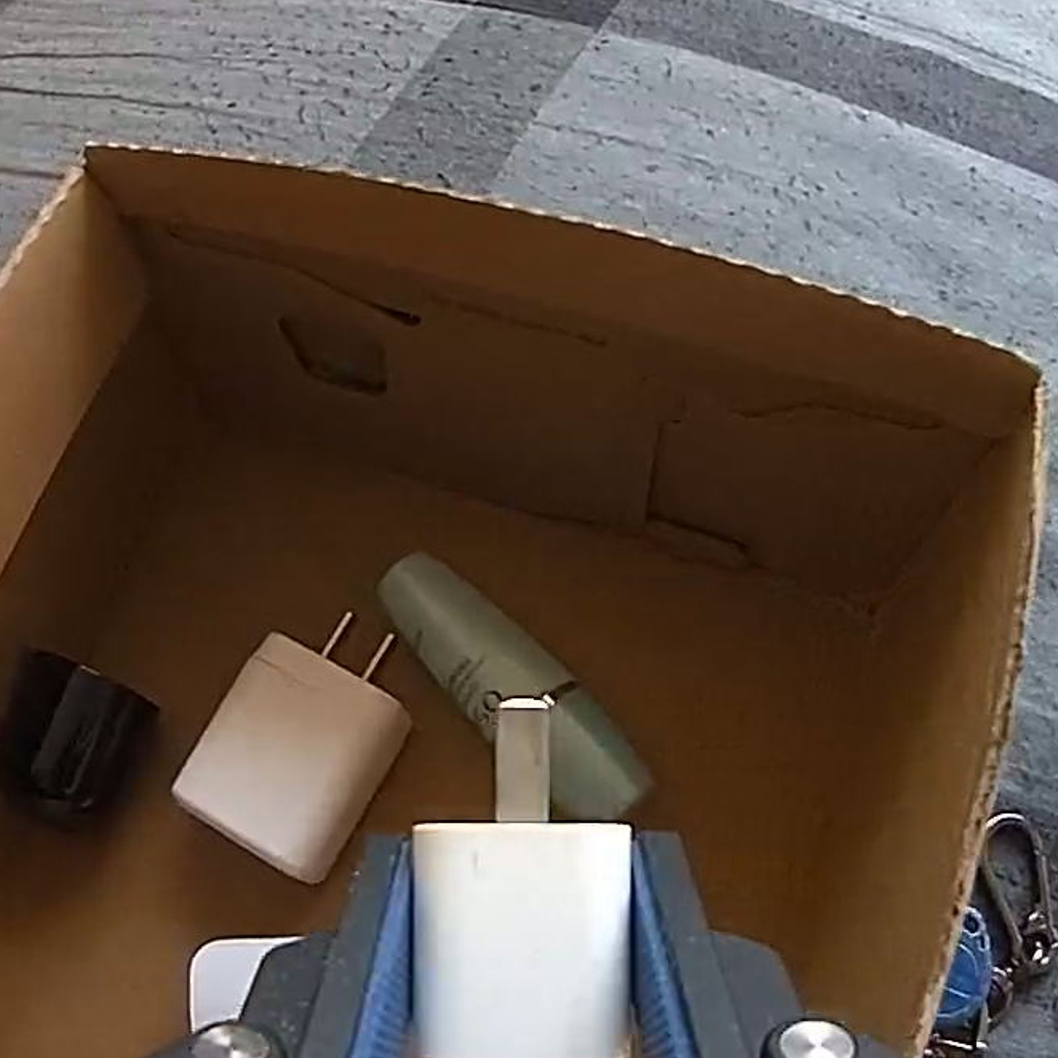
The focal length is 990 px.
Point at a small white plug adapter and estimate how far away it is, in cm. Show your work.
Position in the image: (523, 940)
Edges: (414, 879), (630, 879)
Apparent span = 630 - 414 = 216 px
Actual span ≈ 2.4 cm
Depth = focal length · actual span / apparent span = 990 · 2.4 / 216 = 11.0 cm
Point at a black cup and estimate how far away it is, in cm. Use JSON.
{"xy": [71, 739], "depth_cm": 23.0}
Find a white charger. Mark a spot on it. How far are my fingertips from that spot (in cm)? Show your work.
Where the fingertips would meet: at (531, 880), depth ≈ 12.9 cm
White charger: at (291, 753), depth ≈ 23.0 cm
Forward = object depth - fingertip depth = 23.0 - 12.9 = 10.1 cm
Right of the fingertips ≈ -5.7 cm
Down from the fingertips ≈ -0.2 cm
Total distance = √(forward² + right² + down²) = √(10.1² + (-5.7)² + (-0.2)²) = 11.6 cm
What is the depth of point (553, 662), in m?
0.24
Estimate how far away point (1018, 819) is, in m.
0.24
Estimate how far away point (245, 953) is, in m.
0.22
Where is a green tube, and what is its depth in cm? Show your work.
Position in the image: (478, 660)
Edges: (398, 561), (625, 814)
Apparent span = √((625 - 398)² + (814 - 561)²) = 340 px
Actual span ≈ 8.7 cm
Depth = focal length · actual span / apparent span = 990 · 8.7 / 340 = 25.3 cm
